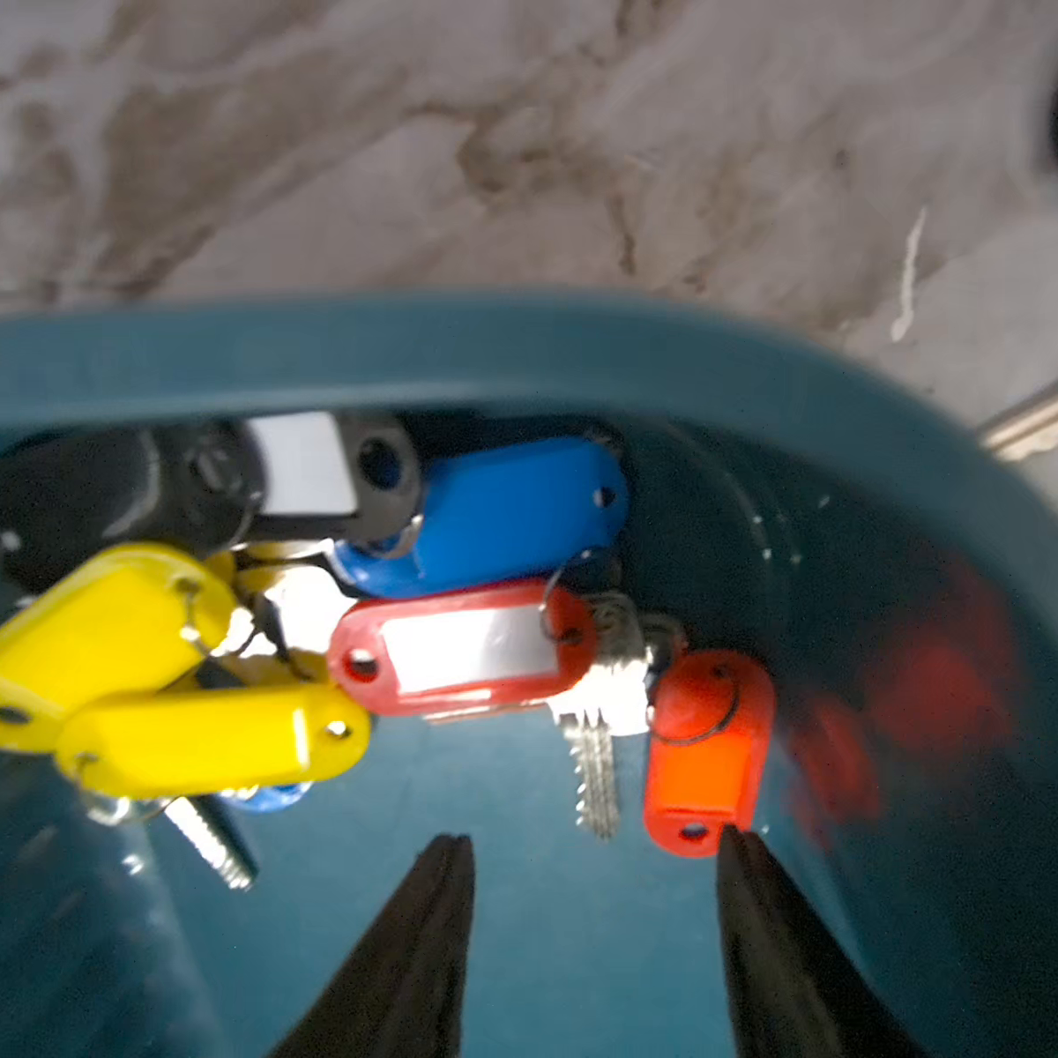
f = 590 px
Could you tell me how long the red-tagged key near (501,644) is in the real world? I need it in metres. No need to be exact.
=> 0.05 metres.
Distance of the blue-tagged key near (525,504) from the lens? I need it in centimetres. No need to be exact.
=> 10 centimetres.
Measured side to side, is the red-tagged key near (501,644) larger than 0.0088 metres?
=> Yes.
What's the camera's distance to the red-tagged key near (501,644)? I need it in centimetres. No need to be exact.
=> 10 centimetres.
